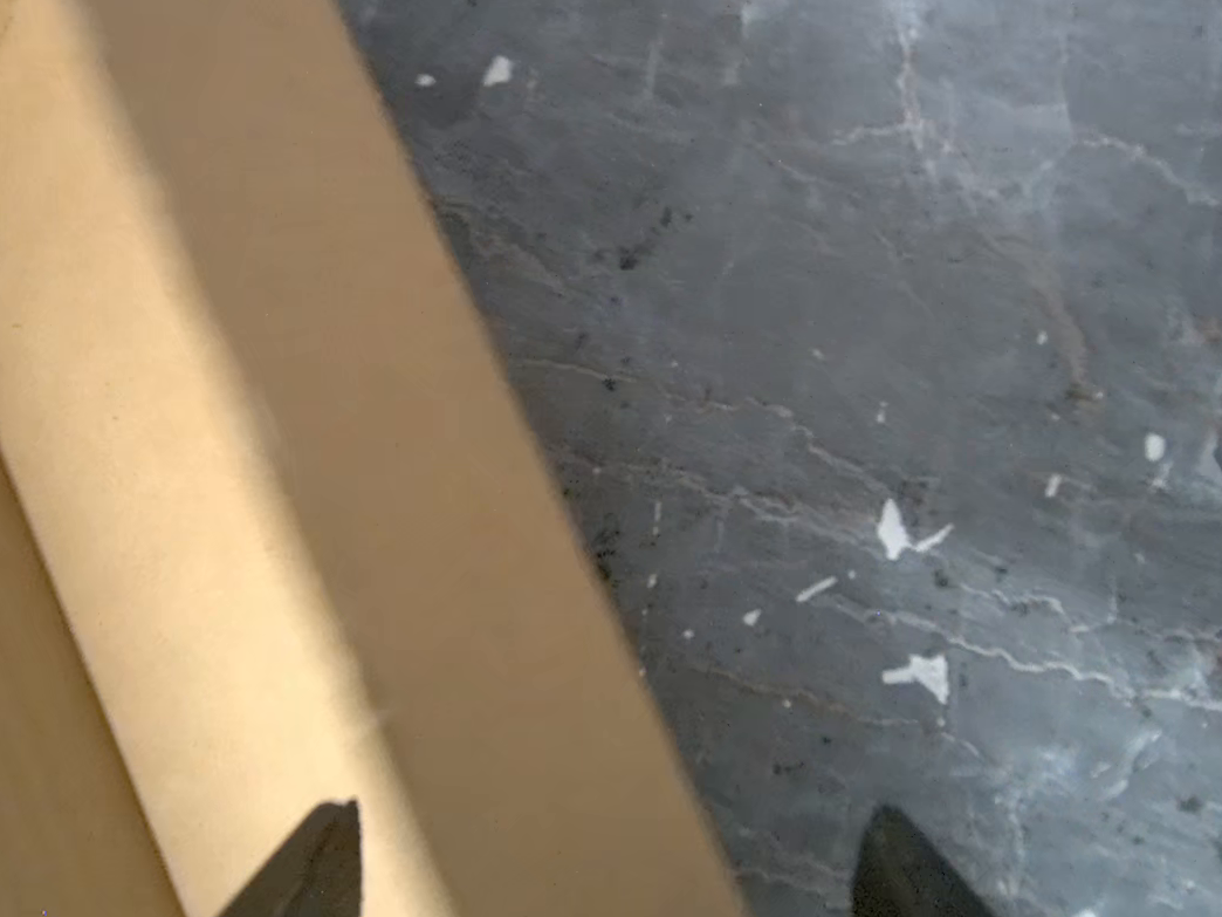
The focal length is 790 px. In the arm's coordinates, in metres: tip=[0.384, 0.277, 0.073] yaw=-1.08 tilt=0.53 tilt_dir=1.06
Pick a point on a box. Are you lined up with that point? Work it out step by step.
Box: pixel (53, 529)
Spot straight below the gripper: (696, 662)
Offset right in the image ≈ -0.156 m
Offset up in the image ≈ 0.019 m
Image right, in the arm's axes = (cos(yaw), sin(yaw)) = (cos(-1.08), sin(-1.08)) = (0.471, -0.882)
Image up, in the arm's axes = (-sin(yaw), cos(yaw)) = (0.882, 0.471)
Move = offset right × image right + offset up × image up = -0.156 × (0.471, -0.882) + 0.019 × (0.882, 0.471) = (-0.057, 0.147) m
New position = tip + move = (0.384, 0.277) + (-0.057, 0.147) = (0.327, 0.424) m
Distance to move = √((-0.057)² + 0.147²) = 0.158 m
Lined up (within 0.02 m)? 0.158 ≥ 0.02, so no
